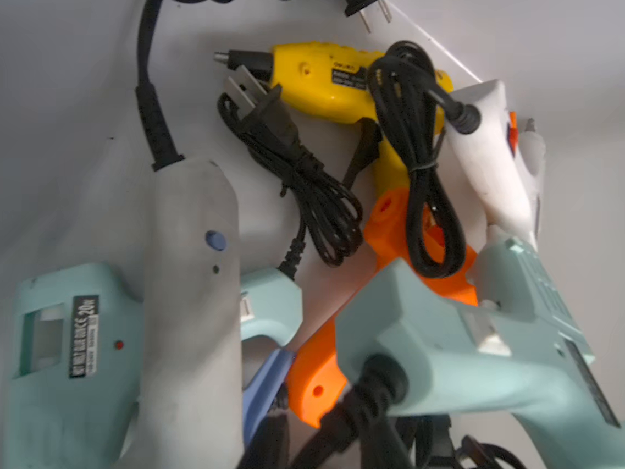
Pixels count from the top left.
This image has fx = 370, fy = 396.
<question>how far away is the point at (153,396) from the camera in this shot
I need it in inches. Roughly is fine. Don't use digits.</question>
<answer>Five inches.</answer>
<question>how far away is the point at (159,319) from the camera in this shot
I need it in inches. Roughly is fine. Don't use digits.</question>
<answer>Five inches.</answer>
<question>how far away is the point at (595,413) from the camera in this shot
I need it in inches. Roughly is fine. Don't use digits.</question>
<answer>Five inches.</answer>
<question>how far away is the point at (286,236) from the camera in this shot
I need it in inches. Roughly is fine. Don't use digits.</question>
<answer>Eight inches.</answer>
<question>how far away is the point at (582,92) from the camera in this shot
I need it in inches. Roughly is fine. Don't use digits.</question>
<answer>Nine inches.</answer>
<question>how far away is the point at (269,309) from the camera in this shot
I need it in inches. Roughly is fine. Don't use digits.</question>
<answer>Seven inches.</answer>
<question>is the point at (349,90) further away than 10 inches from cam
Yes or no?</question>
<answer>No.</answer>
